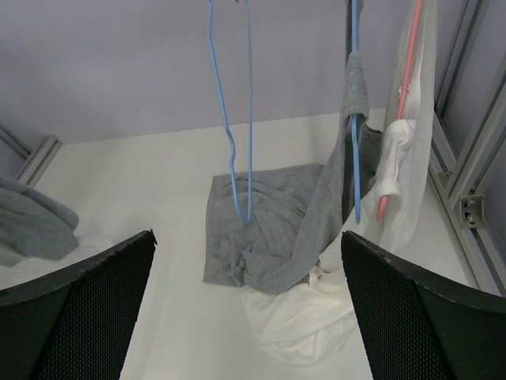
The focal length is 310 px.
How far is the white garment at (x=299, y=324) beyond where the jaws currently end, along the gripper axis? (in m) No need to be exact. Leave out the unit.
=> 0.06
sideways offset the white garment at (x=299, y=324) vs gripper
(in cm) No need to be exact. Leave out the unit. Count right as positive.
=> 7
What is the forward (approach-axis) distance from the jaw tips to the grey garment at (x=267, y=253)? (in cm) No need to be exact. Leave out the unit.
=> 20
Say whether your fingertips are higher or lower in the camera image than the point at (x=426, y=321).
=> higher
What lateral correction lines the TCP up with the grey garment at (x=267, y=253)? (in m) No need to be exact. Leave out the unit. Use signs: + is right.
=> 0.03
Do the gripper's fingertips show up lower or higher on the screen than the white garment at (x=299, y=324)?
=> higher
